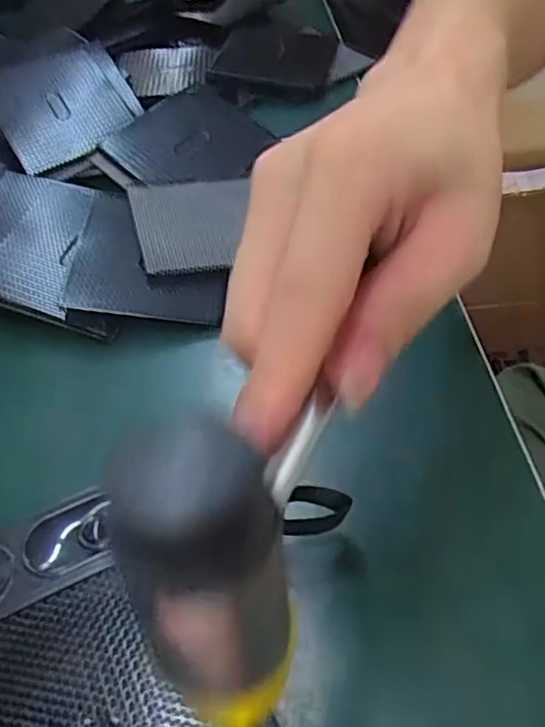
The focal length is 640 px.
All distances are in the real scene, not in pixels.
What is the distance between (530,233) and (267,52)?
334mm

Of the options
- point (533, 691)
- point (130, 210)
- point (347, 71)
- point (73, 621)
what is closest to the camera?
point (73, 621)

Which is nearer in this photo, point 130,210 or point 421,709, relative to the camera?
point 421,709

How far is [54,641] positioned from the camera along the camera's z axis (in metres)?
0.210

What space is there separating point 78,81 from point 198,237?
7.82 inches

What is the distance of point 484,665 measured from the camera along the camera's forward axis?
0.884 ft

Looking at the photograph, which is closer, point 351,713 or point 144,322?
point 351,713

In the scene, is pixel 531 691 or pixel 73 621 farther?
pixel 531 691

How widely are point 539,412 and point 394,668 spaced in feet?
0.911

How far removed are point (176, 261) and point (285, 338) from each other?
0.264 m

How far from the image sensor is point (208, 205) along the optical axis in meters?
0.460

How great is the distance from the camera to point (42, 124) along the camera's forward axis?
497mm

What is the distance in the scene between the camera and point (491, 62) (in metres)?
0.227

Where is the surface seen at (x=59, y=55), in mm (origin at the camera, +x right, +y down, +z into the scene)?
(-179, -259, 533)

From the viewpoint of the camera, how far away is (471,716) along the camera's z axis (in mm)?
258

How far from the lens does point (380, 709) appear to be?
0.862 ft

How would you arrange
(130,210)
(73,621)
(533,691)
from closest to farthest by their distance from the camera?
(73,621)
(533,691)
(130,210)

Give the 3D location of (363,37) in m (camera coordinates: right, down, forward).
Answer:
(0.134, -0.486, 0.958)

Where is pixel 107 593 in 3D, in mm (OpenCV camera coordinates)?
(-56, 78, 218)

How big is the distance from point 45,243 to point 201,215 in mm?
108

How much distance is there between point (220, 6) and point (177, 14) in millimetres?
45

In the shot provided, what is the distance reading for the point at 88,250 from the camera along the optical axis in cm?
42.1

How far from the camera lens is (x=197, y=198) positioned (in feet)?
1.525
